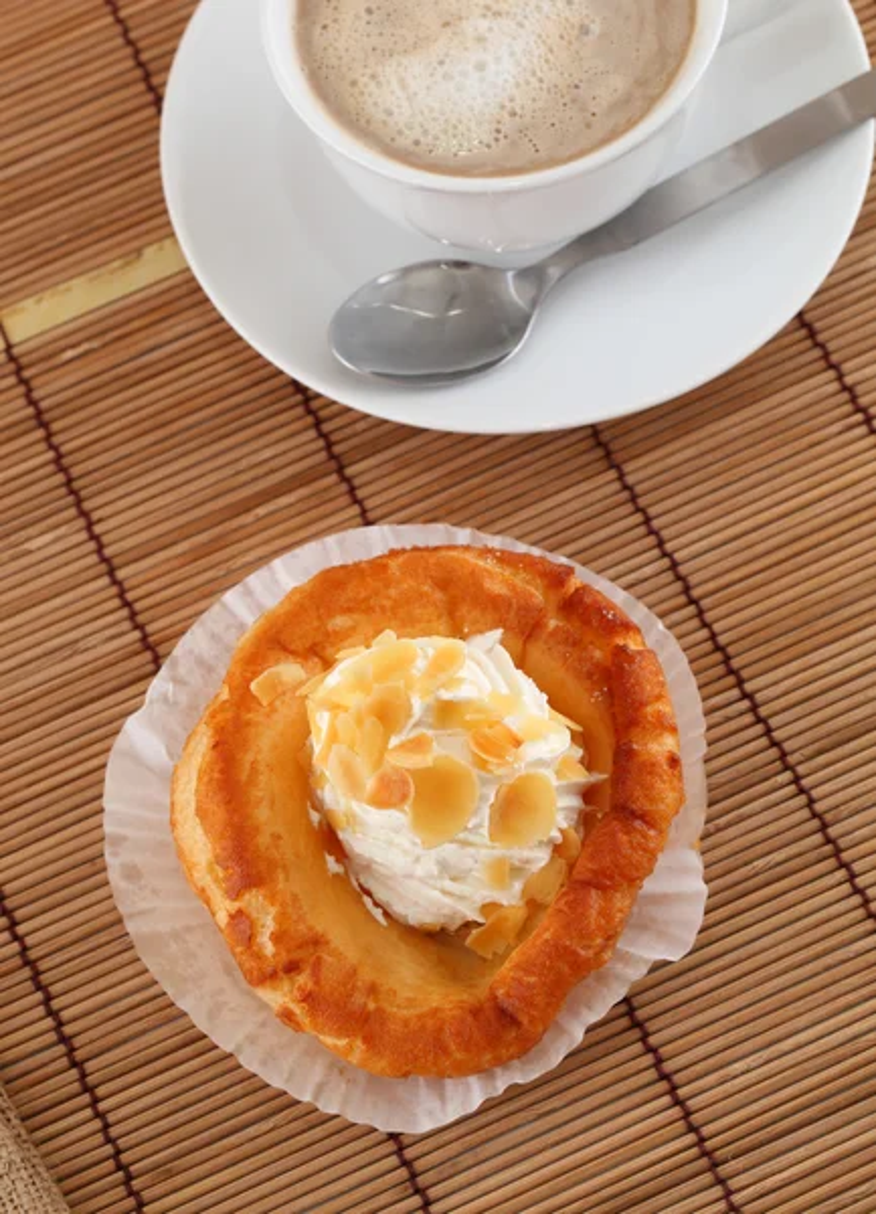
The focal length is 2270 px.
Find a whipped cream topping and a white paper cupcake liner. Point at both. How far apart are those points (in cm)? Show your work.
Whipped cream topping: at (472, 848), depth ≈ 41.9 cm
White paper cupcake liner: at (201, 943), depth ≈ 45.0 cm
Gap across the image ≈ 5.8 cm
Depth gap = 45.0 - 41.9 = 3.1 cm
Straight-line distance = sqrt(gap across the image^2 + depth gap^2) = sqrt(5.8^2 + 3.1^2) = 6.6 cm
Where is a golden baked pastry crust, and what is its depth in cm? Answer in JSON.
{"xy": [322, 909], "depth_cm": 42.3}
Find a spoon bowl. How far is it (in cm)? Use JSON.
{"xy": [435, 322], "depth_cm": 47.5}
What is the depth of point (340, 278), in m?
0.481
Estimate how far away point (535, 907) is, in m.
0.425
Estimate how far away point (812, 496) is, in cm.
48.9
